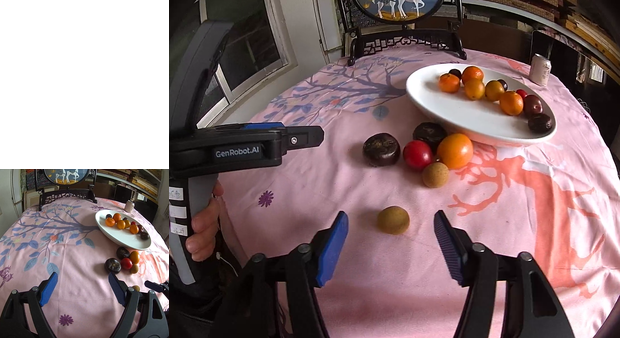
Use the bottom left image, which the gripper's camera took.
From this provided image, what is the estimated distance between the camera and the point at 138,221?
0.386 metres

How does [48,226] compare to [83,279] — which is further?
[48,226]

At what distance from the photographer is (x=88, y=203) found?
44.8cm

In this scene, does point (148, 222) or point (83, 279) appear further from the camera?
point (148, 222)

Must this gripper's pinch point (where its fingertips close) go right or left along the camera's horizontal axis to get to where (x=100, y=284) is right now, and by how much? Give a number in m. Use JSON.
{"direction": "right", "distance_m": 0.037}

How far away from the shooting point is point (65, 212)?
0.337 m

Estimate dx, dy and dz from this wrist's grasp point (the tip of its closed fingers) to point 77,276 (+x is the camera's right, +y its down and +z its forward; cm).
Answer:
(-1.3, 1.9, 3.6)

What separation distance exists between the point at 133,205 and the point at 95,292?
0.597 m

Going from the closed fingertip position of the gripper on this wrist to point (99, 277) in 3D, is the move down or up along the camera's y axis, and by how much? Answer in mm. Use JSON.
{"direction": "down", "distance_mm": 23}

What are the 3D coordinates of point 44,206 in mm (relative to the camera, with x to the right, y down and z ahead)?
(-249, -291, 389)

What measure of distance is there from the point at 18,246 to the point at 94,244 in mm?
246

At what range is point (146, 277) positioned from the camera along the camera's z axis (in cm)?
18.0

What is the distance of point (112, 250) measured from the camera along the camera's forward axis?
0.225m

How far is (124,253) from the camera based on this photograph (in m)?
0.199

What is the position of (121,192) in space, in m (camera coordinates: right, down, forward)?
(1.144, -1.849, 1.705)

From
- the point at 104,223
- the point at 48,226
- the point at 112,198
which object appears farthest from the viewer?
the point at 112,198

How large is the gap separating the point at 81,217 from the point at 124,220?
187mm

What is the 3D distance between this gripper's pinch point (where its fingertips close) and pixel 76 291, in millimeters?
51

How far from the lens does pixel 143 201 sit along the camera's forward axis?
1.398 metres

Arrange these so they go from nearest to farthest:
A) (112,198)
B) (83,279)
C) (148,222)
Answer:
(83,279) → (148,222) → (112,198)

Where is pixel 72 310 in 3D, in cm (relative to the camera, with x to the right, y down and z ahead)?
(-2.2, 10.9, 12.2)

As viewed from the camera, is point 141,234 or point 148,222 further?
point 148,222

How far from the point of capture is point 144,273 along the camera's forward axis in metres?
0.187

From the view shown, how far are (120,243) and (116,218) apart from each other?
142mm

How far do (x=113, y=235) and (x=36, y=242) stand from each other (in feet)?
0.825

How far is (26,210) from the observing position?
0.347 m

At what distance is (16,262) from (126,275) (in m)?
0.296
